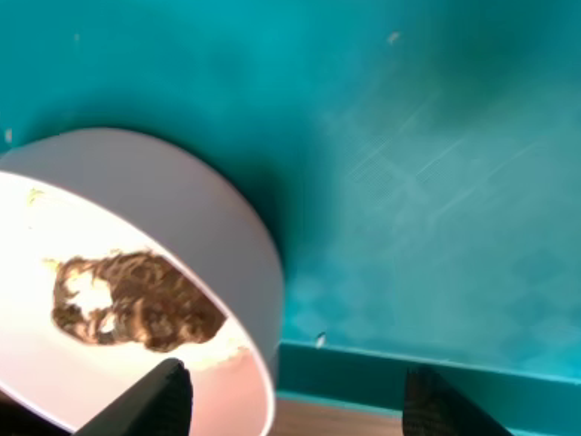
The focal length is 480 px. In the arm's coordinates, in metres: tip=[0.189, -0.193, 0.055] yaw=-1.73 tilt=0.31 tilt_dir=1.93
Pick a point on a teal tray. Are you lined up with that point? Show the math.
Teal tray: pixel (477, 110)
Going straight down, the gripper lands at: (350, 218)
Gap right in the picture ≈ 0.028 m
Gap up in the picture ≈ 0.038 m
Picture right, in the arm's axes = (cos(yaw), sin(yaw)) = (cos(-1.73), sin(-1.73)) = (-0.159, -0.987)
Picture up, in the arm's axes = (-sin(yaw), cos(yaw)) = (0.987, -0.159)
Move = gap right × picture right + gap up × picture up = 0.028 × (-0.159, -0.987) + 0.038 × (0.987, -0.159) = (0.033, -0.034) m
New position = tip + move = (0.189, -0.193) + (0.033, -0.034) = (0.222, -0.227) m
Distance to move = √(0.033² + (-0.034)²) = 0.047 m
Lined up (within 0.02 m)? 0.047 ≥ 0.02, so no
